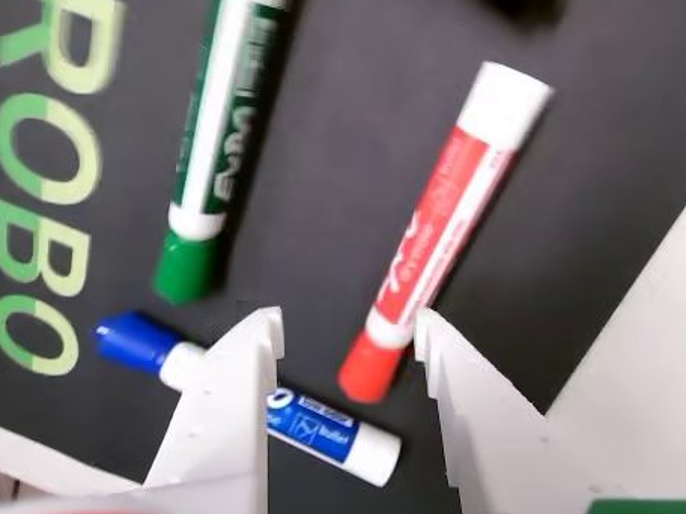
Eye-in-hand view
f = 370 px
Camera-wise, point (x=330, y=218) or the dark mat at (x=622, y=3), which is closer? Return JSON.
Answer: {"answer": "dark mat at (x=622, y=3)"}
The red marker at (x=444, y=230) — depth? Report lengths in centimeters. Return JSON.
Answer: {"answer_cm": 11.8}
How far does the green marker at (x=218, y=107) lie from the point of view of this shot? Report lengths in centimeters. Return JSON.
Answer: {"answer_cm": 11.9}
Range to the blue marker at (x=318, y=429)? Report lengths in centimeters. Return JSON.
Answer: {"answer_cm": 16.9}
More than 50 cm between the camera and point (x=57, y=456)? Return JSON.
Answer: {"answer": false}
